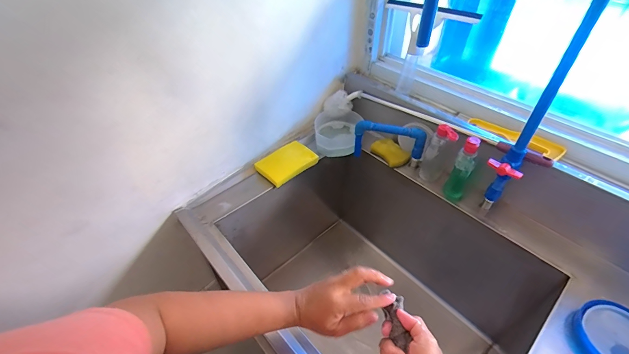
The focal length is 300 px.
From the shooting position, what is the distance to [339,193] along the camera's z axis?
1049 millimetres

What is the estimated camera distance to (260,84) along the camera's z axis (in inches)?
27.68

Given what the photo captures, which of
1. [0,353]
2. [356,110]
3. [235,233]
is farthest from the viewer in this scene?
[356,110]

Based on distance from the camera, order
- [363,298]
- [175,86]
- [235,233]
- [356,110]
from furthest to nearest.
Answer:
1. [356,110]
2. [235,233]
3. [175,86]
4. [363,298]

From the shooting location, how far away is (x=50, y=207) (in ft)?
1.680

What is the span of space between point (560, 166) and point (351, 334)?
0.666m

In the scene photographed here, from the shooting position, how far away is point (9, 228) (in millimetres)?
486

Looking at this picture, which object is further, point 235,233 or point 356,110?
point 356,110

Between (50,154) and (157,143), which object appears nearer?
(50,154)

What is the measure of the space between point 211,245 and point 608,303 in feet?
2.452

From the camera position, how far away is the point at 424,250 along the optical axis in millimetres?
1287

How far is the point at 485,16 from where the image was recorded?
3.355 feet

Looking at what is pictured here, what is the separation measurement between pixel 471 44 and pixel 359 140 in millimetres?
612

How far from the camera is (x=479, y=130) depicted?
71.8cm

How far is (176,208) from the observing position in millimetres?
704

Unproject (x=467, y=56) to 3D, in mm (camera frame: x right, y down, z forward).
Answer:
(547, -428, 1087)

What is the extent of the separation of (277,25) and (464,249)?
1048 millimetres

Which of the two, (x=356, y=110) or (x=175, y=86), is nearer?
(x=175, y=86)

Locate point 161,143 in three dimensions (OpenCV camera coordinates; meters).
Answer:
(-0.302, -0.067, 0.601)

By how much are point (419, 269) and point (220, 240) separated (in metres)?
0.944

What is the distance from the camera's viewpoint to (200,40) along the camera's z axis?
1.735 ft

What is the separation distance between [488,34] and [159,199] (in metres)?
1.152

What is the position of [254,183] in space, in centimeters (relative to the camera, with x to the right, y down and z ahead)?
(-16.1, 1.7, 81.9)
